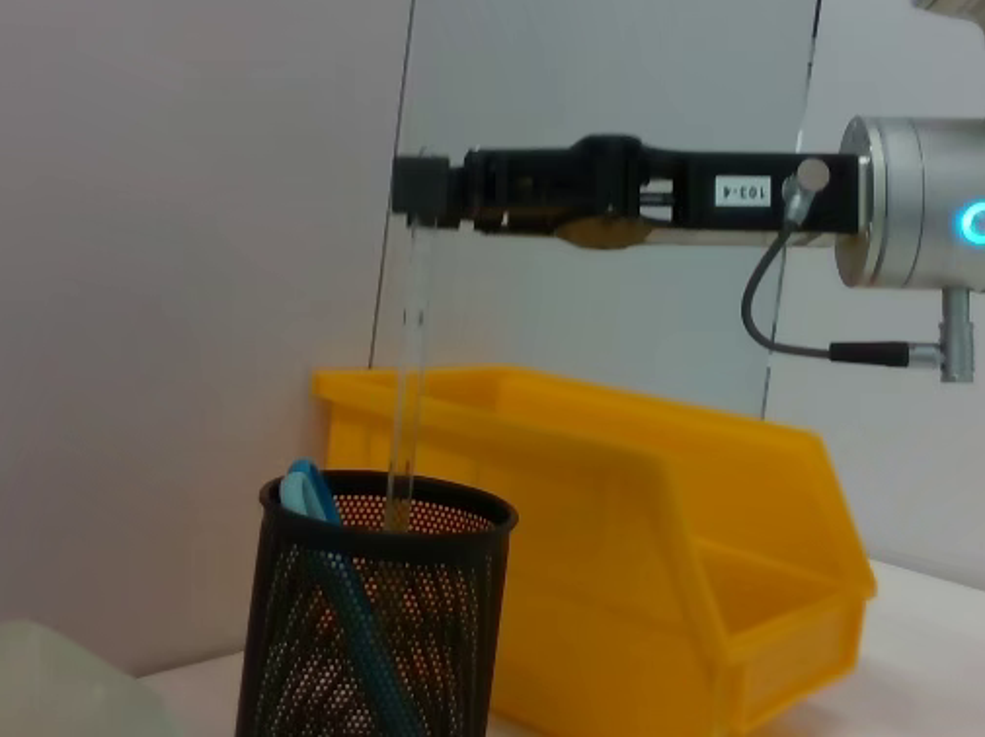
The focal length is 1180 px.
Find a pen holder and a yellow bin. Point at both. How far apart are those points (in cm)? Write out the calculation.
Pen holder: at (373, 624), depth ≈ 34.1 cm
Yellow bin: at (689, 585), depth ≈ 41.1 cm
Difference in the image plane ≈ 9.9 cm
Depth difference = 41.1 − 34.1 = 7.0 cm
Straight-line distance = √(difference in the image plane² + depth difference²) = √(9.9² + 7.0²) = 12.1 cm
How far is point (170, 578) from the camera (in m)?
0.49
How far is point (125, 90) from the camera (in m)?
0.44
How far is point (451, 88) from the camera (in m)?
0.58
